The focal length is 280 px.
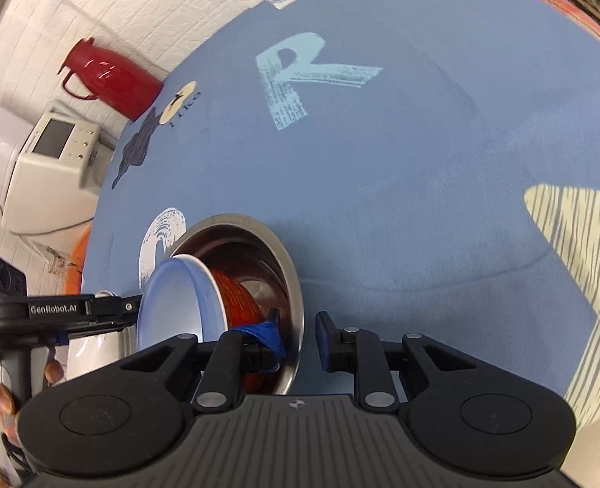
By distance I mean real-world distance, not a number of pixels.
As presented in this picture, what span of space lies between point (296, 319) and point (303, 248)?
8.0 centimetres

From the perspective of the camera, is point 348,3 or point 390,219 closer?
point 390,219

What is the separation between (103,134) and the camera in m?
0.743

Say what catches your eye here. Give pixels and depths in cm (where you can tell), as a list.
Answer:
- nested blue bowl (176, 299)
- white appliance (53, 157)
- red jug (110, 78): 52.4 cm
- steel bowl (260, 234): 15.3 cm

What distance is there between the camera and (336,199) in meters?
0.201

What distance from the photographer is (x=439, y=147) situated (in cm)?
17.0

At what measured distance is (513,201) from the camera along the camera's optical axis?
0.133 meters

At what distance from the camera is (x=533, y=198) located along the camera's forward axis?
4.96 inches

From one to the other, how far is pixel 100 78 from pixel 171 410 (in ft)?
2.665

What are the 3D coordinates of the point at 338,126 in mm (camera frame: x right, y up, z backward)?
(32, 98, -225)

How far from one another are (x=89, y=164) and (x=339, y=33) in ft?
2.570

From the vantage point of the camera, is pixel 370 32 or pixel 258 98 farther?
pixel 258 98

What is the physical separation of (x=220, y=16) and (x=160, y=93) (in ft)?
0.864

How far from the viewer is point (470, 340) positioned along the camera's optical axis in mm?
126

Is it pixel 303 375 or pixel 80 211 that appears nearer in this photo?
pixel 303 375

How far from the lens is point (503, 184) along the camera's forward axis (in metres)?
0.139

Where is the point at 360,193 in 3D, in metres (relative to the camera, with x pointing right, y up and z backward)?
(0.042, 0.034, -0.192)

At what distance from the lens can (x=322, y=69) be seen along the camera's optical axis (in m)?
0.267
